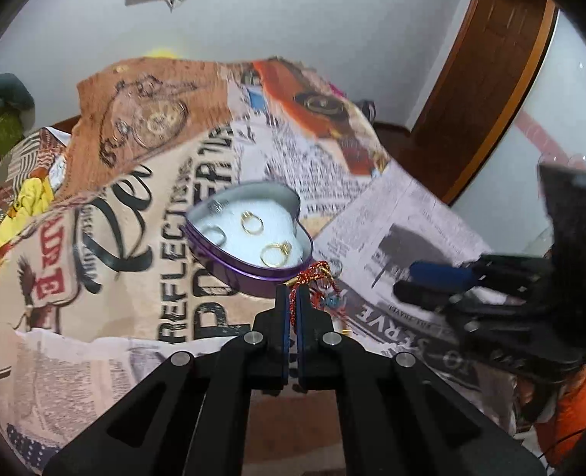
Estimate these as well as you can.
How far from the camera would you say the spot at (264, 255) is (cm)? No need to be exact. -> 17 centimetres
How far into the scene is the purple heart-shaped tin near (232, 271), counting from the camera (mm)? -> 158 millimetres
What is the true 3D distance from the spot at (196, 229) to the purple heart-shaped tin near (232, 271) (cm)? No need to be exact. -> 4 centimetres
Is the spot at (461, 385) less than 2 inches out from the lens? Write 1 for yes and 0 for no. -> 0
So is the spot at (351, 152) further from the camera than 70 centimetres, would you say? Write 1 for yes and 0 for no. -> 0
